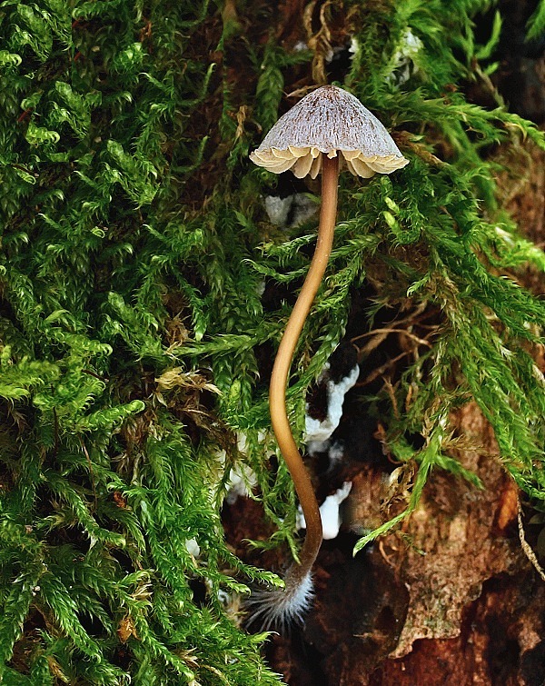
* **distance from the mushroom stem seen at (287, 361) to the brown dry leaf fragment seen at (184, 381) (centimeters):** 1
* **the mushroom end-to-end length (centimeters):** 5
* **est. length of the mushroom stem seen at (287, 361) (centimeters):** 4
